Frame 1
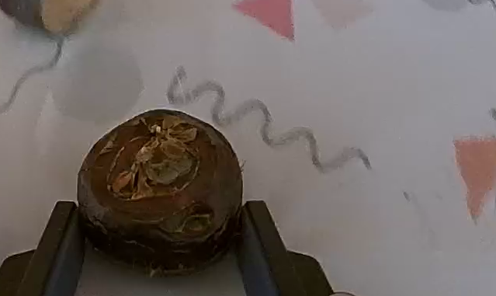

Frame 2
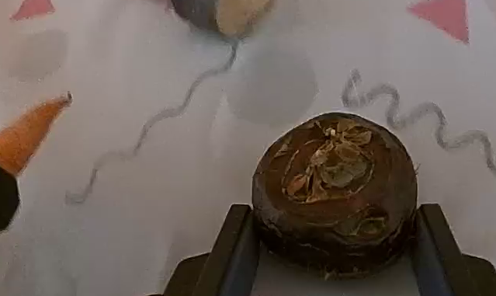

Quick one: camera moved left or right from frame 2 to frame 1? right
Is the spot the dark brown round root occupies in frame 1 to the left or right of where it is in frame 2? left
